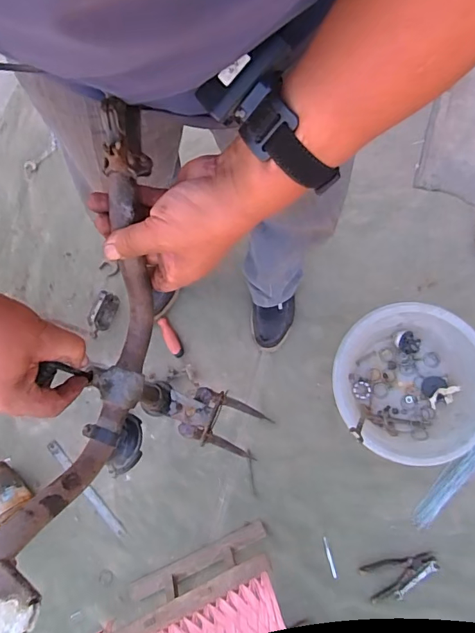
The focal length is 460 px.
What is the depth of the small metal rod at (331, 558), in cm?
98.9
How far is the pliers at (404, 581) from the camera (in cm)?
96.6
